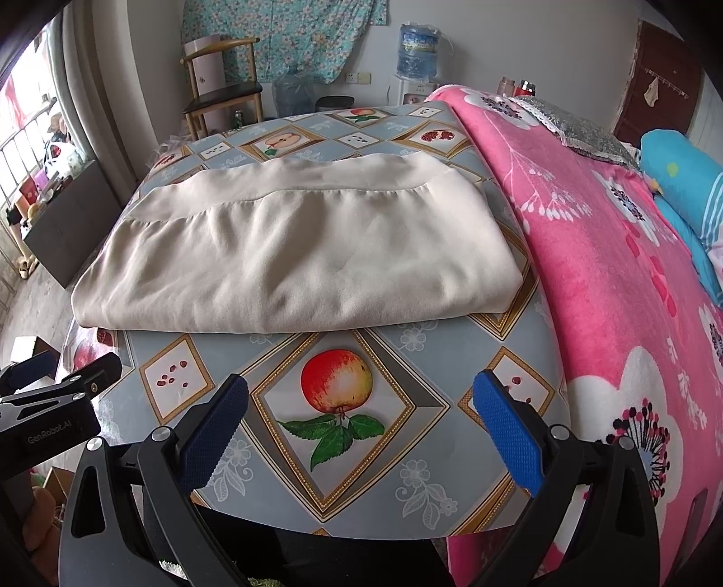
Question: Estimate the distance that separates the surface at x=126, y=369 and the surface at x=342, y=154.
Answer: 44.1 cm

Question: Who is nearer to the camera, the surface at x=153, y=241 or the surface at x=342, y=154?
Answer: the surface at x=153, y=241

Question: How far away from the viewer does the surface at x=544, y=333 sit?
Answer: 22.5 cm

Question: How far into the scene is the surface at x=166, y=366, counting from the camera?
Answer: 21.4 cm

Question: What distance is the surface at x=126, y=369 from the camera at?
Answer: 20.7 cm

